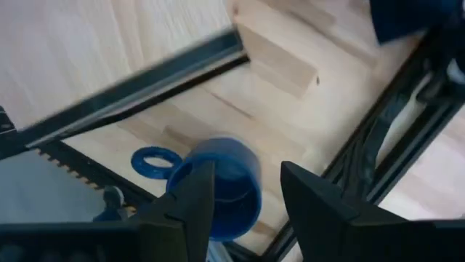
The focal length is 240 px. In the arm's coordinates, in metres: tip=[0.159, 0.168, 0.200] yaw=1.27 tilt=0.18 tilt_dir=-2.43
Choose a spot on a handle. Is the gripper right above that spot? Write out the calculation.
Handle: at (155, 172)
Going straight down, the gripper lands at: (264, 103)
Error right in the image ~ -0.125 m
Error up in the image ~ -0.076 m
Image right, in the arm's axes = (cos(yaw), sin(yaw)) = (cos(1.27), sin(1.27)) = (0.296, 0.955)
Image up, in the arm's axes = (-sin(yaw), cos(yaw)) = (-0.955, 0.296)
Move = error right * image right + error up * image up = -0.125 * (0.296, 0.955) + (-0.076) * (-0.955, 0.296) = (0.036, -0.142) m
Target = tip + move = (0.159, 0.168) + (0.036, -0.142) = (0.195, 0.026) m
Length of the move = sqrt(0.036**2 + (-0.142)**2) = 0.146 m
Lined up (within 0.02 m)? 0.146 >= 0.02, so no
